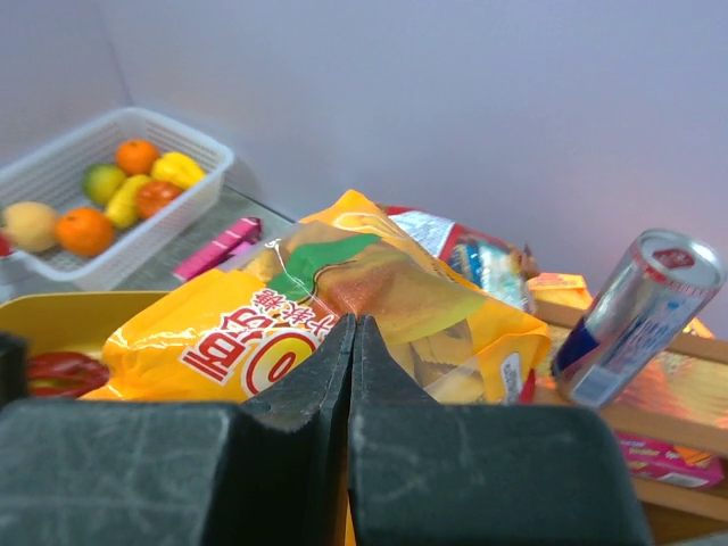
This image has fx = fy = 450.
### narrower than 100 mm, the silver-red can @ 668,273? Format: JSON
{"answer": true}

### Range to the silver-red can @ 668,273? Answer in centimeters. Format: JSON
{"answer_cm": 24.8}

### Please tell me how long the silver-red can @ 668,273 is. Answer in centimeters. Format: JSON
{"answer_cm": 13.9}

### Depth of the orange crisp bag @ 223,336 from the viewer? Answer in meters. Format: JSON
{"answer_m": 0.147}

